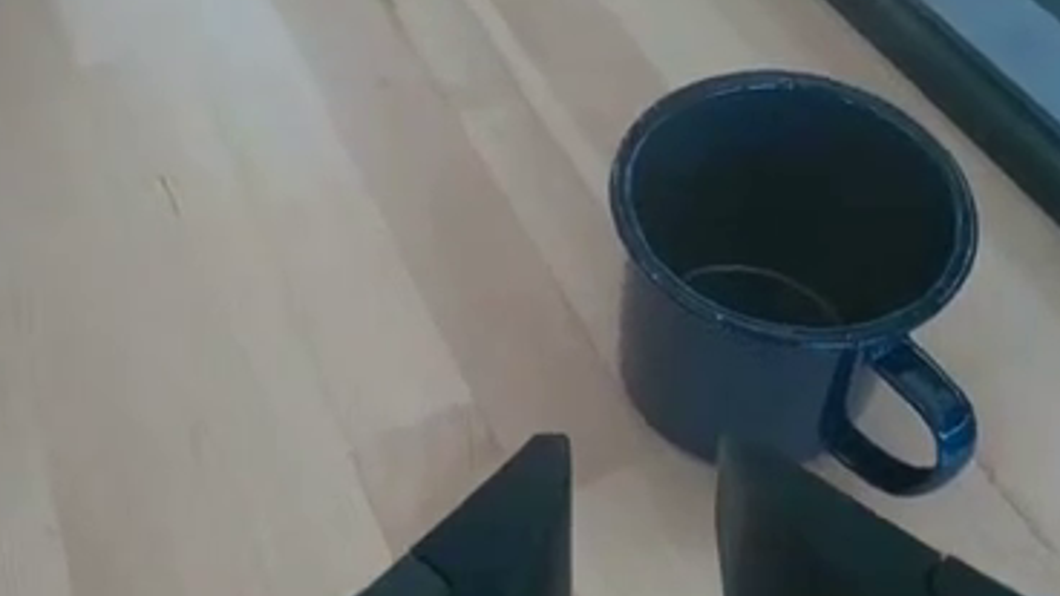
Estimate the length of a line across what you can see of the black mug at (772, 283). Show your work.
Actual span ≈ 9.1 cm
Opposite edges: (626, 283), (960, 283)
Span in pixels = 960 − 626 = 334 px
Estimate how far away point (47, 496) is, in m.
0.305
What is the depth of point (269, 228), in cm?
37.0
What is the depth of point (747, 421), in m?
0.289
